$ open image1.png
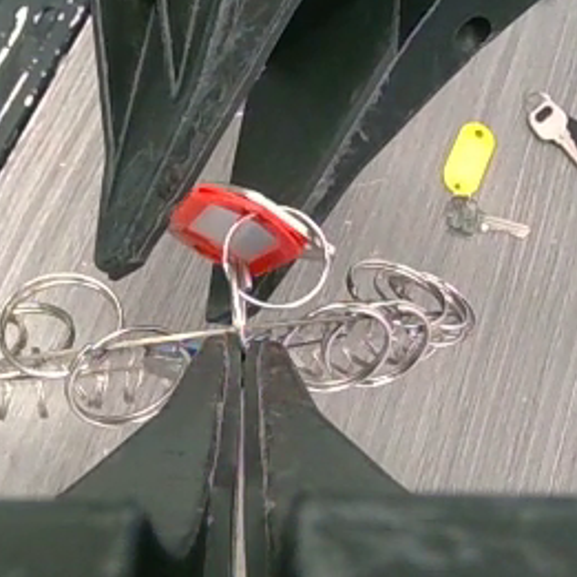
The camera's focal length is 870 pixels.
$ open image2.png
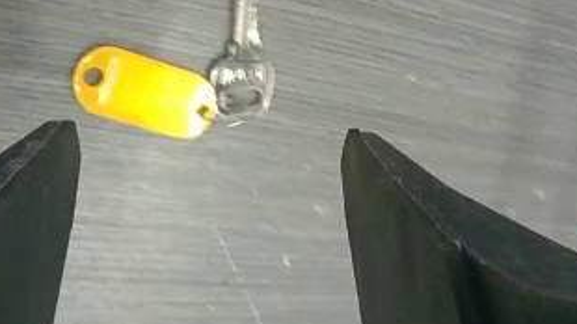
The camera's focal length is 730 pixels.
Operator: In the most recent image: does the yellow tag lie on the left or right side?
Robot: Left
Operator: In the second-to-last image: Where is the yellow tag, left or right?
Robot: Right
